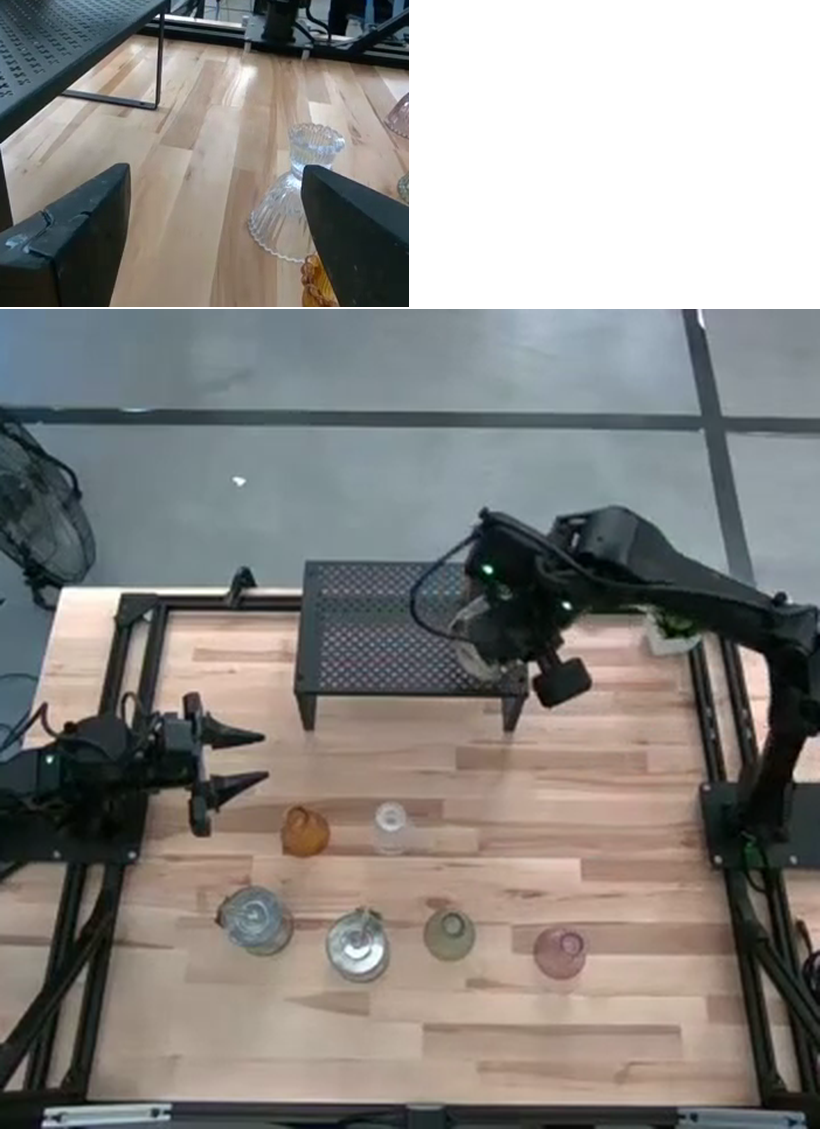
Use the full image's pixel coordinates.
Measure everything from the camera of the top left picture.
How far must the arm move sideways so the gripper is aligned with the amber holder at (324, 302)? Right by 47 mm
Tell me the along-axis distance from the gripper's tips to the amber holder at (324, 302). 26 mm
